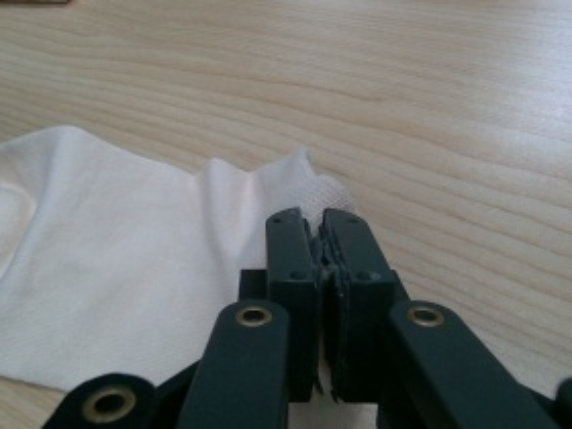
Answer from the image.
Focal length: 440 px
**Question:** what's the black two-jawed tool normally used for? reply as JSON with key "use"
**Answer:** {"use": "gripping and holding objects"}

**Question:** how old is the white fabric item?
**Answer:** Can't tell its age from a photo.

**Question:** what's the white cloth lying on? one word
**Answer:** Table

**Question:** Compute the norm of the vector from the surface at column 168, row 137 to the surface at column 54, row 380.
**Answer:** ~10.2 centimeters

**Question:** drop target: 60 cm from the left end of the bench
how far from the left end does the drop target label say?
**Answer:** 60 cm

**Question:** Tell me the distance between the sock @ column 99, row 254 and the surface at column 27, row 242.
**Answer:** ~2.9 centimeters

